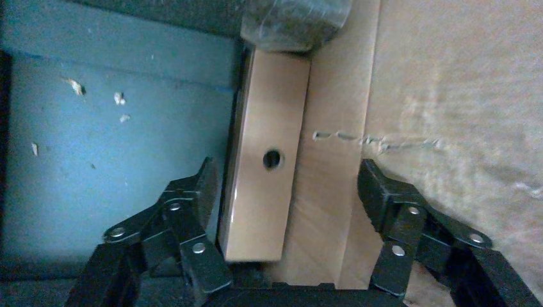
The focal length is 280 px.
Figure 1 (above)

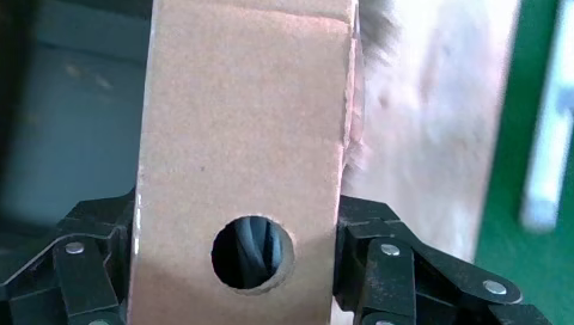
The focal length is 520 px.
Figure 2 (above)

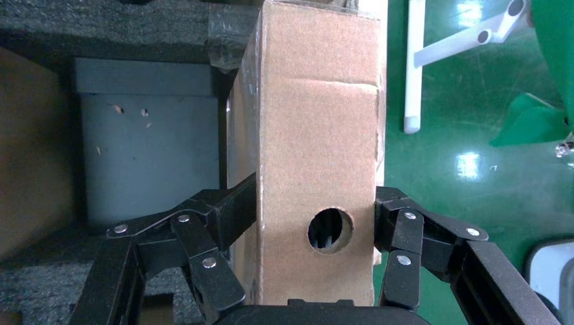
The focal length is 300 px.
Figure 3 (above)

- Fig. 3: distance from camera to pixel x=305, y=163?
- 11.9 centimeters
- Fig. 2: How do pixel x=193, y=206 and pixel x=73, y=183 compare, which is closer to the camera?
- pixel x=193, y=206
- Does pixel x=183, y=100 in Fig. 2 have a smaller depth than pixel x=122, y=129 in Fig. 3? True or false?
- true
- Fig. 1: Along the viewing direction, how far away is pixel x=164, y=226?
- 10.2 centimeters
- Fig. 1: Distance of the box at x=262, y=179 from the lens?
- 22.0 centimeters
